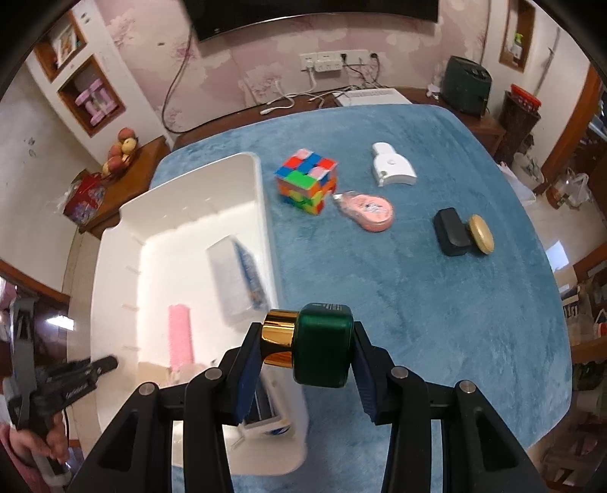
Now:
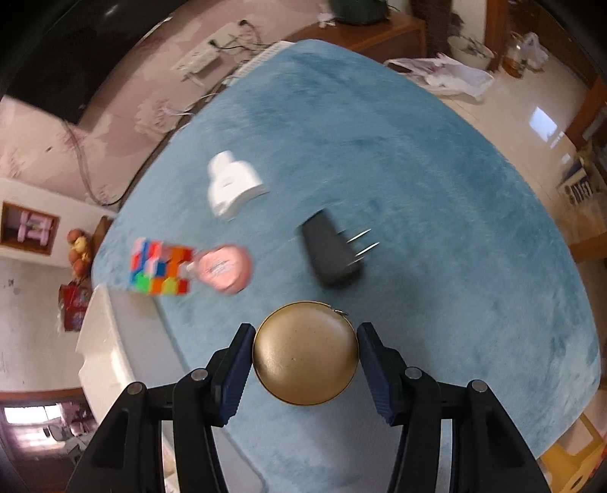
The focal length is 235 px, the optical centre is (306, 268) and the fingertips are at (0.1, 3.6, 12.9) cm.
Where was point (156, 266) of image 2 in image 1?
[323, 175]
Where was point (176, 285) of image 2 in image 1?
[318, 202]
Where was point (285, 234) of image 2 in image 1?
[420, 214]
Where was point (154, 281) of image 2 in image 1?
[315, 184]
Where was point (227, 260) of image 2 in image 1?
[381, 206]
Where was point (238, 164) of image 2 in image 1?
[400, 156]
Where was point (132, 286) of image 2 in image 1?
[283, 178]
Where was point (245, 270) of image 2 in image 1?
[389, 220]
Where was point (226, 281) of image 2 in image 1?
[376, 218]
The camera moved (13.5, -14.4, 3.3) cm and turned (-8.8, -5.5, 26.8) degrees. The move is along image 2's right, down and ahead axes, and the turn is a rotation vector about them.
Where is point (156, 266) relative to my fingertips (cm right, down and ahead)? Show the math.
In image 1: (323, 175)
Lens distortion: large, but it mostly cancels out here
Corrected for the turn = (323, 175) rotated by (8.8, 5.5, -26.8) degrees = (291, 128)
Disparity in y = 128 − 266 = -138 px
Pixels from centre = 128 − 268 = -140 px
Depth = (focal length × move down − pixels from centre × move ahead) ÷ disparity = (235 × (-14.4) − (-140) × 3.3) ÷ (-138) = (-3384 − (-462)) ÷ (-138) = -2922 ÷ (-138) = 21.2 cm
Right of the camera ≈ -16.0 cm
Down from the camera ≈ -0.2 cm
Offset = (right, down, depth) − fingertips = (-16.0, -0.2, 21.2) − (0.1, 3.6, 12.9) = (-16.1, -3.8, 8.3) cm
Between the fingers? no
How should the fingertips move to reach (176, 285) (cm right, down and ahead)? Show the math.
In image 1: (318, 202)
Lens distortion: large, but it mostly cancels out here
Corrected for the turn = (318, 202) rotated by (8.8, 5.5, -26.8) degrees = (300, 158)
Disparity in y = 158 − 285 = -127 px
Pixels from centre = 158 − 268 = -110 px
Depth = (focal length × move down − pixels from centre × move ahead) ÷ disparity = (235 × (-14.4) − (-110) × 3.3) ÷ (-127) = (-3384 − (-363)) ÷ (-127) = -3021 ÷ (-127) = 23.8 cm
Right of the camera ≈ -14.9 cm
Down from the camera ≈ 1.9 cm
Offset = (right, down, depth) − fingertips = (-14.9, 1.9, 23.8) − (0.1, 3.6, 12.9) = (-15.0, -1.7, 10.9) cm
Between the fingers? no
